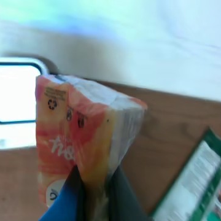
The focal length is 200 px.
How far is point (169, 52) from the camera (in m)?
0.320
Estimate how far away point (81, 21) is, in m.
0.266
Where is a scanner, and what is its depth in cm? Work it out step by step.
Location: (12, 99)
Opposite edges: (14, 57), (14, 148)
Apparent span = 148 - 57 = 91 px
True span ≈ 13.6 cm
Distance = focal length · true span / apparent span = 200 · 13.6 / 91 = 29.9 cm
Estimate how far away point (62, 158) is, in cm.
10.0
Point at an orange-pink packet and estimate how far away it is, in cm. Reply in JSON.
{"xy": [85, 123], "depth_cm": 7.4}
